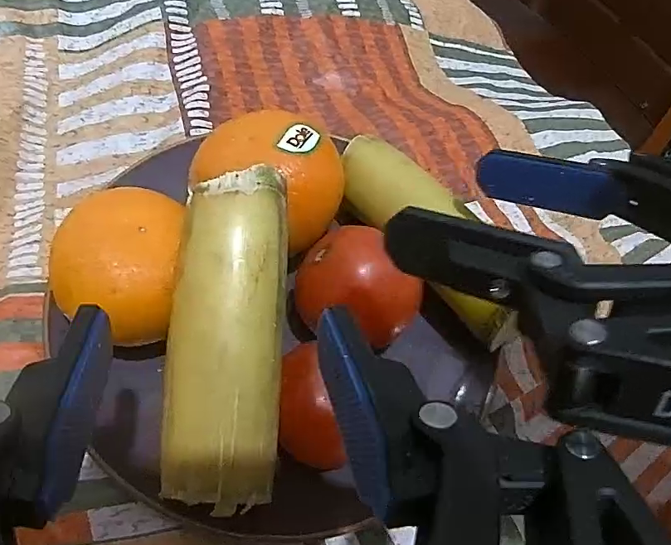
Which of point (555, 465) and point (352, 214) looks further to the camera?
point (352, 214)

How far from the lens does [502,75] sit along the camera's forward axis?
41.5cm

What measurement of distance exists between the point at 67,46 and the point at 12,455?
0.298m

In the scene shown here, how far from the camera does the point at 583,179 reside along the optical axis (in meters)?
0.163

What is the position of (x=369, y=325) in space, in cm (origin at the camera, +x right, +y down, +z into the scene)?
(1.3, 1.9, 18.8)

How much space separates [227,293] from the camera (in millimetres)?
150

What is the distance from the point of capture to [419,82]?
1.173 feet

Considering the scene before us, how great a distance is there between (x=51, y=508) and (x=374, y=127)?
0.265 meters

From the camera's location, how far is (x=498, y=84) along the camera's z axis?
1.313ft

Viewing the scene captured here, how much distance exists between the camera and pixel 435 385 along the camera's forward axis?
209 mm

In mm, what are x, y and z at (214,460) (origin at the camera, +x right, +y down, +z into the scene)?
(-33, 57, 142)

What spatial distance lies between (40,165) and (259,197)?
157 mm

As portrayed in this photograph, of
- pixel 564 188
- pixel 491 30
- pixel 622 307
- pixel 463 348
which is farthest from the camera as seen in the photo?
pixel 491 30

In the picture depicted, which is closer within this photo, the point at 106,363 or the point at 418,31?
the point at 106,363

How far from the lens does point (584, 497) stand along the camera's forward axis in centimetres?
6.6

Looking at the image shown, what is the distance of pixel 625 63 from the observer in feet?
5.287

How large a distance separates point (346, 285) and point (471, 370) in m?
0.072

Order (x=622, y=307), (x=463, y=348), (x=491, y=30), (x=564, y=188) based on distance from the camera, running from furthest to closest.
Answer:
(x=491, y=30)
(x=463, y=348)
(x=564, y=188)
(x=622, y=307)

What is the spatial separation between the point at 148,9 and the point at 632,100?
193.2 centimetres

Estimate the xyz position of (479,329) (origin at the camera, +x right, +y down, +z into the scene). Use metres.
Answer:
(0.059, 0.024, 0.201)

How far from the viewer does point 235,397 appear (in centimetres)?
14.7

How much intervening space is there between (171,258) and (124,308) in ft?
0.079
